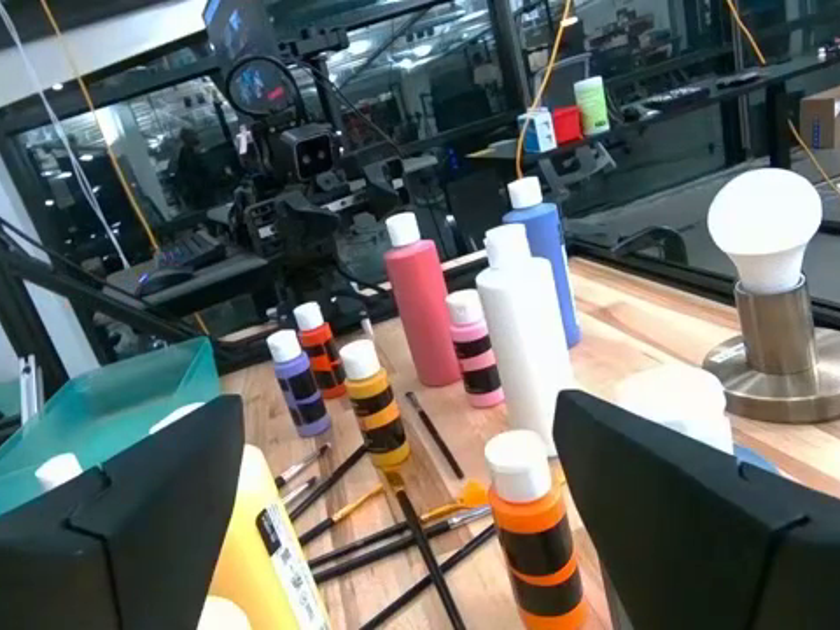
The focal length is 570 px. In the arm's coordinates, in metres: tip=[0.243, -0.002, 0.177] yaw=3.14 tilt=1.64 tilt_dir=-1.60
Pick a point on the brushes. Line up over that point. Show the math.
Brushes: at (396, 524)
Going straight down, the gripper lands: below the image
Error right in the image ≈ -0.043 m
Error up in the image ≈ 0.225 m
Image right, in the arm's axes = (cos(yaw), sin(yaw)) = (cos(3.14), sin(3.14)) = (-1.000, 0.002)
Image up, in the arm's axes = (-sin(yaw), cos(yaw)) = (-0.002, -1.000)
Move = error right · image right + error up · image up = -0.043 · (-1.000, 0.002) + 0.225 · (-0.002, -1.000) = (0.043, -0.225) m
Target = tip + move = (0.243, -0.002) + (0.043, -0.225) = (0.286, -0.227) m
Length of the move = √(0.043² + (-0.225)²) = 0.229 m
Lined up before moving (within 0.02 m)? 0.229 ≥ 0.02, so no
